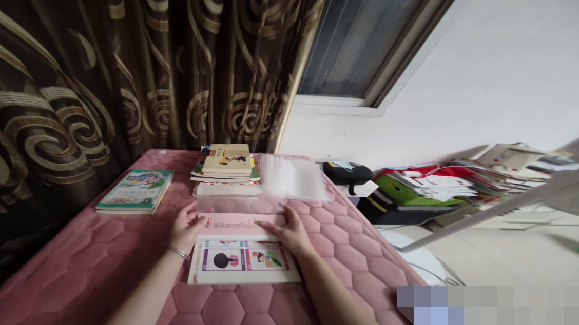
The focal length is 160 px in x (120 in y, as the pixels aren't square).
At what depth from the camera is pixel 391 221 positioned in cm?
145.5

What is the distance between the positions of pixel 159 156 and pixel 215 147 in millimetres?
302

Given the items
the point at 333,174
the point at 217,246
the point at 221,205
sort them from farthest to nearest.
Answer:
the point at 333,174
the point at 221,205
the point at 217,246

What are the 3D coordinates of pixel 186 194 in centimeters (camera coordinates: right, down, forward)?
(-31.8, 13.9, 43.9)

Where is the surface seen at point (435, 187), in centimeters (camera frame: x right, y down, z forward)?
(84.5, 20.8, 137.8)

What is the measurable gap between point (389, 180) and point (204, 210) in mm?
1378

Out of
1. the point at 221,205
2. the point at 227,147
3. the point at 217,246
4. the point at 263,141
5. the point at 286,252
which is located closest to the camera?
the point at 217,246

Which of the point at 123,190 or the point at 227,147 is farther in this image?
the point at 227,147

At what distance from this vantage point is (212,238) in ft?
1.107

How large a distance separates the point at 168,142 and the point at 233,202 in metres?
0.547

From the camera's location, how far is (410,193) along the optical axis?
1.363 metres

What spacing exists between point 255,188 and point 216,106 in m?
0.483

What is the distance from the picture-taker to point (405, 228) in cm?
144.0

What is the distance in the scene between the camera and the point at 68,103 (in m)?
0.224

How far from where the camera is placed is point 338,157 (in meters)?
1.235

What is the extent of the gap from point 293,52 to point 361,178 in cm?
92.1

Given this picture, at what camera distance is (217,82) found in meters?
0.571

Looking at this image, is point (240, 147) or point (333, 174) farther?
point (333, 174)

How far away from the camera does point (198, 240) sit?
12.70 inches

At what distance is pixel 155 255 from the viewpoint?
0.857 feet

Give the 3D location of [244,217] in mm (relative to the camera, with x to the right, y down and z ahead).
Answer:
(-105, 175, 373)

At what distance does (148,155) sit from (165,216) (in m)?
0.441

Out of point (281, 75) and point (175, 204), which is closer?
point (175, 204)
